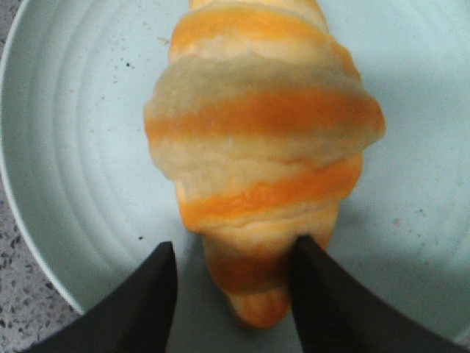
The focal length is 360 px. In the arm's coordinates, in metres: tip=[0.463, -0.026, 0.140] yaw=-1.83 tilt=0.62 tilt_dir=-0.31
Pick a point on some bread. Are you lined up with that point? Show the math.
Bread: at (263, 118)
Spot straight below the gripper: (239, 266)
Gap right in the image ≈ 0.008 m
Gap up in the image ≈ 0.041 m
Image right, in the arm's axes = (cos(yaw), sin(yaw)) = (cos(-1.83), sin(-1.83)) = (-0.256, -0.967)
Image up, in the arm's axes = (-sin(yaw), cos(yaw)) = (0.967, -0.256)
Move = gap right × image right + gap up × image up = 0.008 × (-0.256, -0.967) + 0.041 × (0.967, -0.256) = (0.038, -0.018) m
New position = tip + move = (0.463, -0.026) + (0.038, -0.018) = (0.501, -0.044) m
Distance to move = √(0.038² + (-0.018)²) = 0.042 m
Lined up (within 0.02 m)? 0.042 ≥ 0.02, so no
